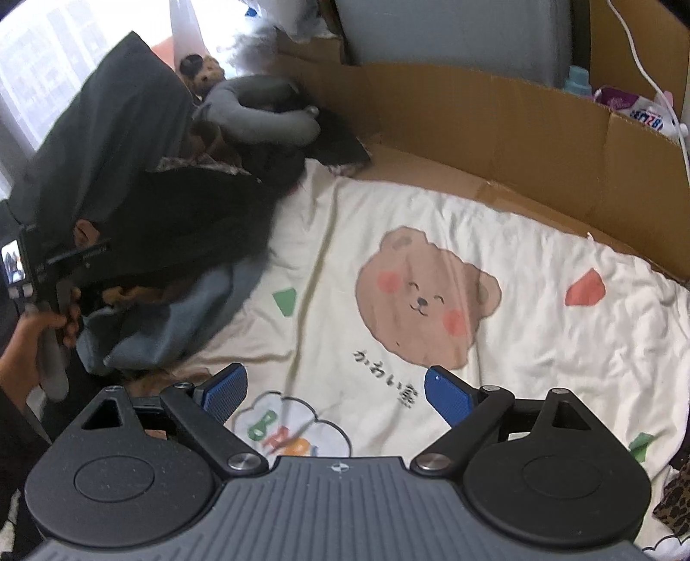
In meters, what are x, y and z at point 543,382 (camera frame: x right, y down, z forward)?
(0.236, 0.107, 0.310)

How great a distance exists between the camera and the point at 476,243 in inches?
17.68

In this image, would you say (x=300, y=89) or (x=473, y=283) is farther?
(x=300, y=89)

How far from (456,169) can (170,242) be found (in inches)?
22.54

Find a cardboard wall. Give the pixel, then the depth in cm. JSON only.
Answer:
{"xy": [495, 129], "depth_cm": 46.4}

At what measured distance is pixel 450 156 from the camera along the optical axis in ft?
1.951

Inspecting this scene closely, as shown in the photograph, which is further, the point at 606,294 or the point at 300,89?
the point at 300,89

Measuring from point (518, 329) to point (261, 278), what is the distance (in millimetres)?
398

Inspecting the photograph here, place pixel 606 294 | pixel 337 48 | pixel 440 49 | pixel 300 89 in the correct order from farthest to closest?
pixel 300 89 > pixel 337 48 > pixel 440 49 > pixel 606 294

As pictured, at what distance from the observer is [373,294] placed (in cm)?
44.4

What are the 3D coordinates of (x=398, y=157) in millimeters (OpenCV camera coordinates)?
(129, -303, 675)

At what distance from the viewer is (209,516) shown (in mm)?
39

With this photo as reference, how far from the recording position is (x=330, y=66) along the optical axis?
60.1cm

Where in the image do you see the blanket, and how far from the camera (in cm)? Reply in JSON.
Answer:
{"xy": [538, 258], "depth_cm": 40.4}

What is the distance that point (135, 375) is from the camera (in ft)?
1.427

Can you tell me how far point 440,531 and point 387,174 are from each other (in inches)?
26.61

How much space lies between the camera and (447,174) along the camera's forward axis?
0.595m

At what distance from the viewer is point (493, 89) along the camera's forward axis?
411 mm

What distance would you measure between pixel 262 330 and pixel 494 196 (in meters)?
0.467

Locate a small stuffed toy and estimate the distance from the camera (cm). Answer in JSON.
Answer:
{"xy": [207, 75], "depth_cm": 61.1}

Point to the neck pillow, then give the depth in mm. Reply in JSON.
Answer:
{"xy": [258, 112], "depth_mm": 576}
